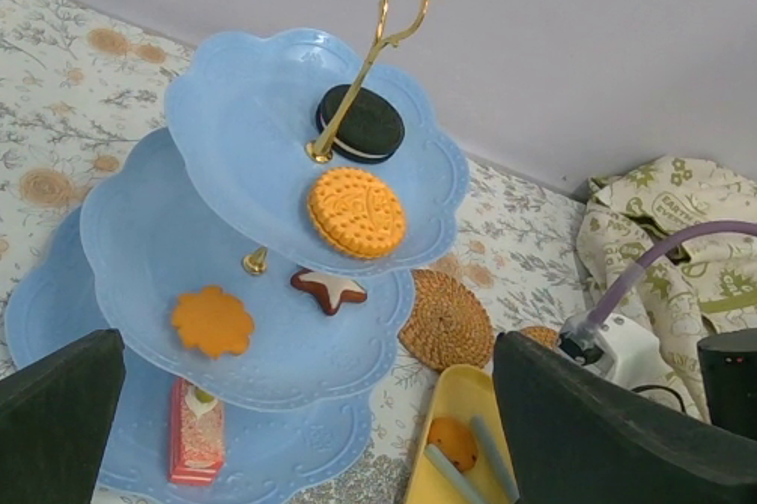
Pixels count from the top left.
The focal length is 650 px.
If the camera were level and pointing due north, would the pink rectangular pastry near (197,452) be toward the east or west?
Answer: west
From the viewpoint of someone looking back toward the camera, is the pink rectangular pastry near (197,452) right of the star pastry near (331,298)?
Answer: yes
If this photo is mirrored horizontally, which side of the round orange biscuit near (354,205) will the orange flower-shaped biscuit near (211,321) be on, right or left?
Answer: right
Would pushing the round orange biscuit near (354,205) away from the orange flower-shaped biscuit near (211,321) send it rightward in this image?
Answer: yes
